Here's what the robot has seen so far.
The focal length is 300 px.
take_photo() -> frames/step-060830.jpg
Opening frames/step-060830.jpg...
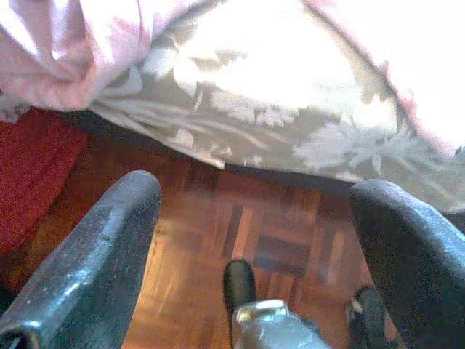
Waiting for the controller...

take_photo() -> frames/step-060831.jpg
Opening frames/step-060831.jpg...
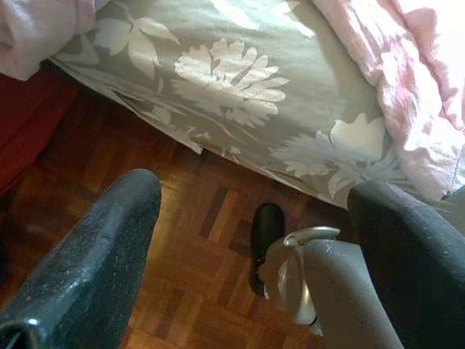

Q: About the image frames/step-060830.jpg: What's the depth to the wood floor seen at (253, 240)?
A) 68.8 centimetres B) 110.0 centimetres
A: A
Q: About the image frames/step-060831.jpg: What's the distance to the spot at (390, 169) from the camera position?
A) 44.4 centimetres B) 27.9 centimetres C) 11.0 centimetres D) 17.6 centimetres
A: B
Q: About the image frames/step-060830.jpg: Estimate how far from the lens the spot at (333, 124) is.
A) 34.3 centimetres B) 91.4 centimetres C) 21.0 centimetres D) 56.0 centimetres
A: A
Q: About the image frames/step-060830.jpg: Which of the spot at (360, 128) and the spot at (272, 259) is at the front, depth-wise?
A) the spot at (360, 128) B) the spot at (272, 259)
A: A
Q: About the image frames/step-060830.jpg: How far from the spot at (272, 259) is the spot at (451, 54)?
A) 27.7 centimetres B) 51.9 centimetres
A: B
